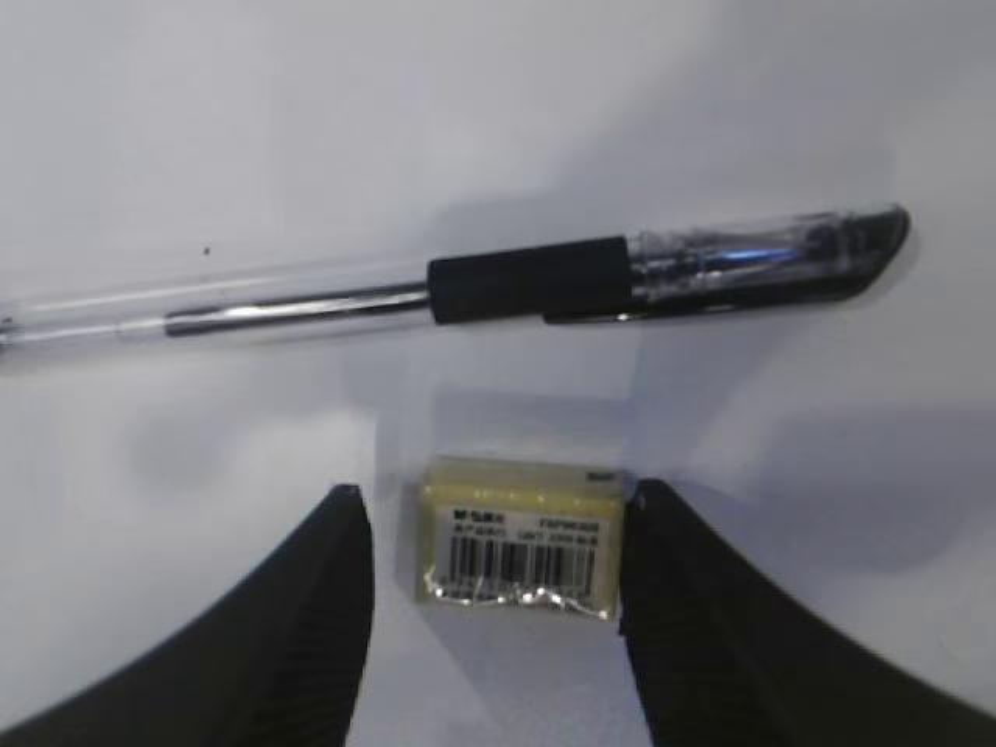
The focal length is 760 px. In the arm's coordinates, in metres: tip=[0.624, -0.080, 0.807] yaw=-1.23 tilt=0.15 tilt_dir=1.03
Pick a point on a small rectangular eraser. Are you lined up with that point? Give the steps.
Small rectangular eraser: at (520, 537)
Going straight down, the gripper lands at: (493, 504)
Offset right in the image ≈ 0.004 m
Offset up in the image ≈ -0.003 m
Image right, in the arm's axes = (cos(yaw), sin(yaw)) = (cos(-1.23), sin(-1.23)) = (0.334, -0.942)
Image up, in the arm's axes = (-sin(yaw), cos(yaw)) = (0.942, 0.334)
Move = offset right × image right + offset up × image up = 0.004 × (0.334, -0.942) + (-0.003) × (0.942, 0.334) = (-0.001, -0.005) m
New position = tip + move = (0.624, -0.080) + (-0.001, -0.005) = (0.623, -0.085) m
Distance to move = √((-0.001)² + (-0.005)²) = 0.005 m
Lined up (within 0.02 m)? 0.005 < 0.02, so yes
